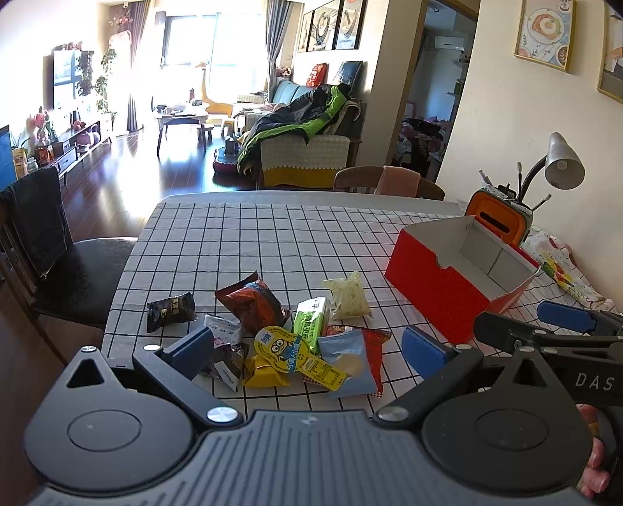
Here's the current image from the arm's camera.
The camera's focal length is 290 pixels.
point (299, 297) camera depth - 473 millimeters
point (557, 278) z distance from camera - 625 millimeters
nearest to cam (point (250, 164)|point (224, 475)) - Point (224, 475)
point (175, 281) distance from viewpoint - 455 millimeters
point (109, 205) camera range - 2089 millimeters
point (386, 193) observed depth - 1045 millimeters
